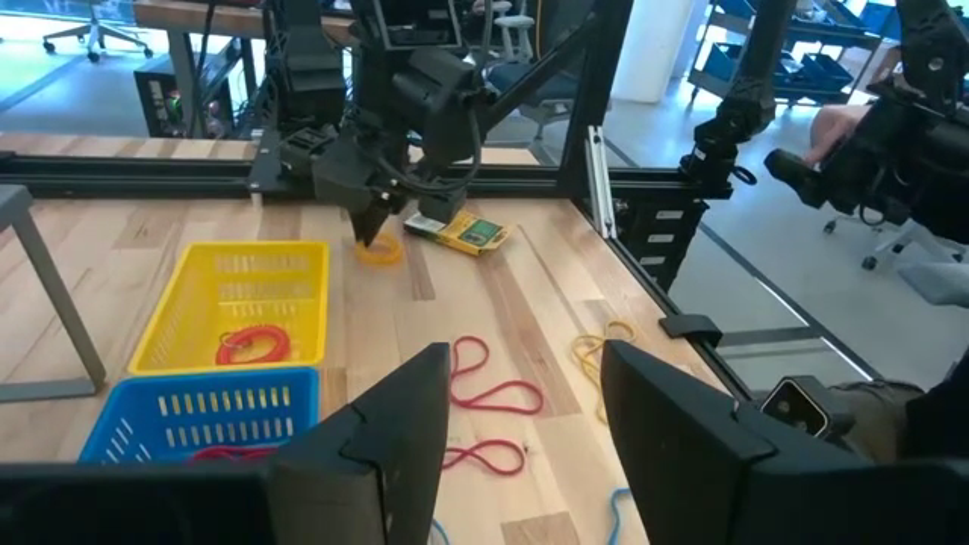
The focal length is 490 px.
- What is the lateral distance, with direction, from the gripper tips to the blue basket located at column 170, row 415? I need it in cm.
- 20.6 centimetres left.
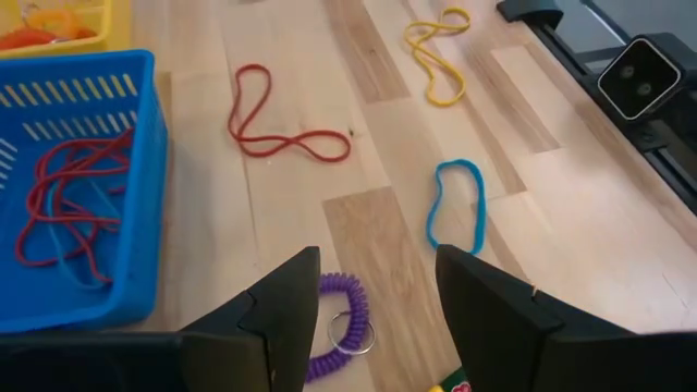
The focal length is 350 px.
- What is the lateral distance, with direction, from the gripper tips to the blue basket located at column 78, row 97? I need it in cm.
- 17.5 centimetres left.
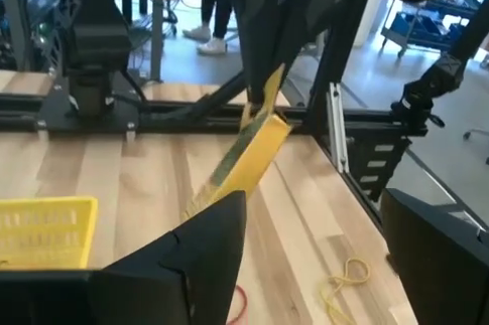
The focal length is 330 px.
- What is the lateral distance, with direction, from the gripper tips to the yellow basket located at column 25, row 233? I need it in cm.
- 24.9 centimetres left.
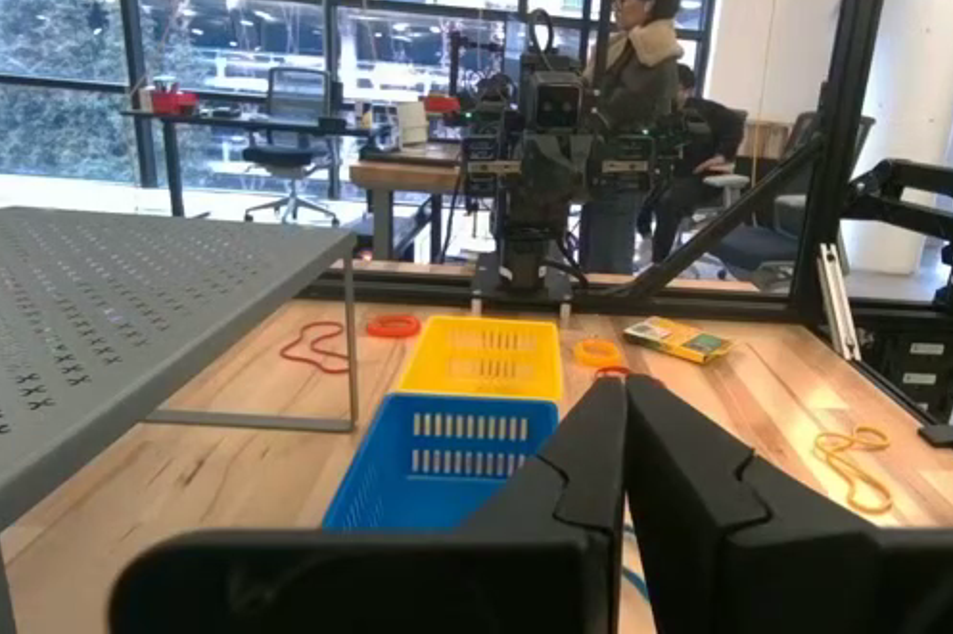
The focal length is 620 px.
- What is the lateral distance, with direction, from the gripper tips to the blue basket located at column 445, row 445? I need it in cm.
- 9.5 centimetres left.
